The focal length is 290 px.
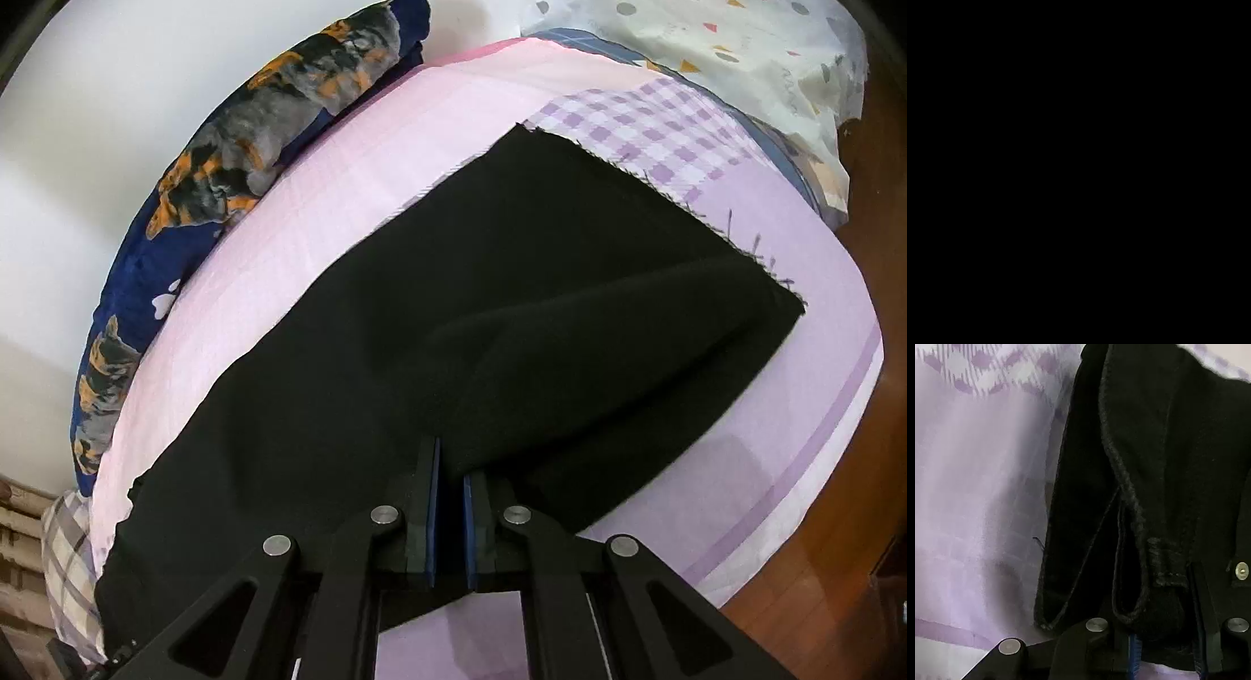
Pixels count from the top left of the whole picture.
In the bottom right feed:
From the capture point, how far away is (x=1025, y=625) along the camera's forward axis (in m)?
0.112

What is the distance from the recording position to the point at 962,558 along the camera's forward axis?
0.108 m

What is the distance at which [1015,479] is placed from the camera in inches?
4.79

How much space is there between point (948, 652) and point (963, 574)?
0.035 m

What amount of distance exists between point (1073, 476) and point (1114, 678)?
0.085 m

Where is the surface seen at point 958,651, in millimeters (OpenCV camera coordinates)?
(-56, 57, 102)

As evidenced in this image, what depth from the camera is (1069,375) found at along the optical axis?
0.475 ft

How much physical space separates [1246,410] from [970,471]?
5.99 inches

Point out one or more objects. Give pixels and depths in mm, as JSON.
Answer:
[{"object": "black pants", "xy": [1210, 469], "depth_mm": 135}, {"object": "shiny metal rivet", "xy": [1241, 569], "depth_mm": 135}]

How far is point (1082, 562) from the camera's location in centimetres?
11.9

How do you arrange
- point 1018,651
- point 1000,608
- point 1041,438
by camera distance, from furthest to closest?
point 1041,438 > point 1000,608 > point 1018,651

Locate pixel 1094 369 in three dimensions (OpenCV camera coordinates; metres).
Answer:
(0.003, -0.073, 0.137)

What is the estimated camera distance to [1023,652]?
74 mm

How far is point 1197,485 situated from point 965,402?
12.3 centimetres

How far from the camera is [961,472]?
0.384 feet

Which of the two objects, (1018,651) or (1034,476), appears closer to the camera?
(1018,651)

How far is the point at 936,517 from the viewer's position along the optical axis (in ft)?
0.361

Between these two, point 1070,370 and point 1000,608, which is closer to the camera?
point 1000,608
